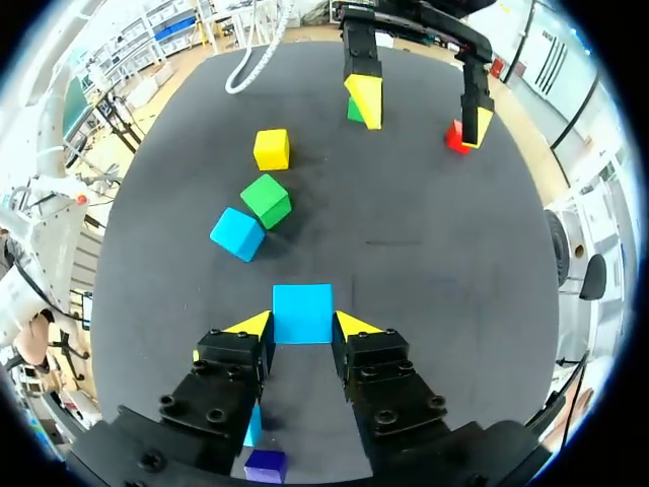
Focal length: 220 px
Q: Estimate the true distance between the spot at pixel column 406, row 193 and the spot at pixel column 328, row 359. In cm, please. Leave out the unit.
A: 17.0
Q: What's the camera depth reading for the spot at pixel column 230, row 187 in cm? Leave out the unit.
A: 20.8
Q: Depth estimate for the spot at pixel column 406, row 193, please. In cm, please. Leave out the unit.
A: 19.8
